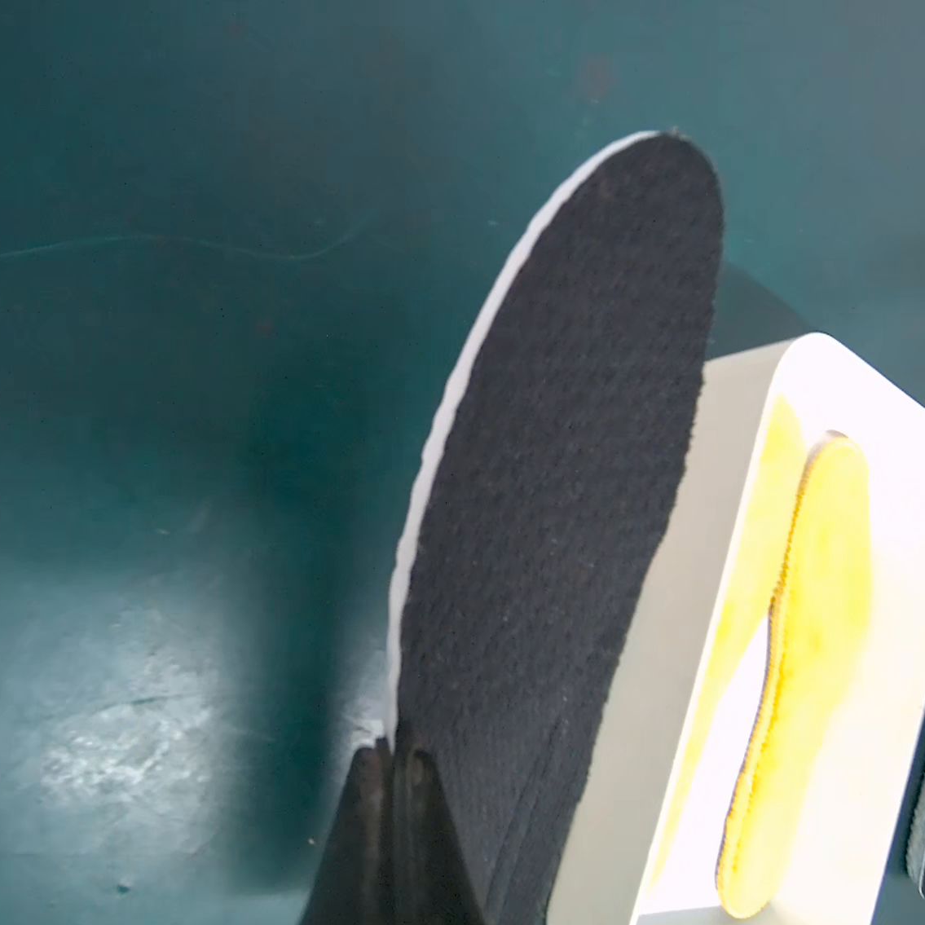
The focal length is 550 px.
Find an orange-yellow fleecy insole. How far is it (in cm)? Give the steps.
Position in the image: (821, 616)
Edges: (756, 912), (857, 446)
Size in the image = sqrt((857 - 756)**2 + (912 - 446)**2) = 477 px
Actual size ~ 23.1 cm
Distance from the camera = focal length * actual size / size in the image = 550 * 23.1 / 477 = 26.6 cm
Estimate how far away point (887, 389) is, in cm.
23.2
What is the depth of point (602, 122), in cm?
20.0
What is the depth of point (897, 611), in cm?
28.1
